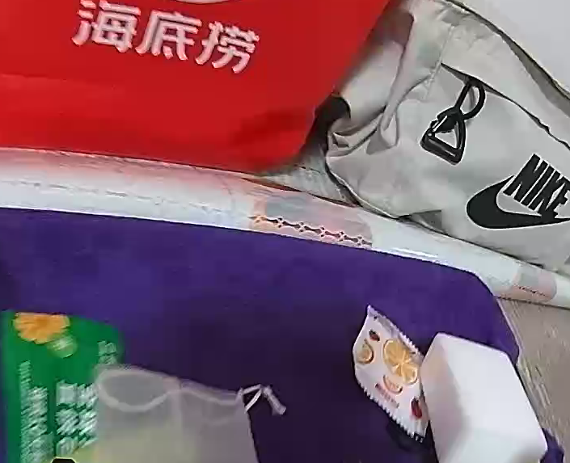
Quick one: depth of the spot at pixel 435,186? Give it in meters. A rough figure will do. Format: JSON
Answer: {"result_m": 0.35}
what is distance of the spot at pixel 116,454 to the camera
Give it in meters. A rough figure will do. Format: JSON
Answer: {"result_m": 0.14}
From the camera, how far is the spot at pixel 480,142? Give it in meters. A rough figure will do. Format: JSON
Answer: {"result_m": 0.35}
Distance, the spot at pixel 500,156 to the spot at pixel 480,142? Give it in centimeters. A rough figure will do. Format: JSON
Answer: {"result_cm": 2}
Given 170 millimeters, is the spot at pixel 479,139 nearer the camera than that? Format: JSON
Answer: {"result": false}
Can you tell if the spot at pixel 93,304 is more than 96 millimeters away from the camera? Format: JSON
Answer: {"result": true}
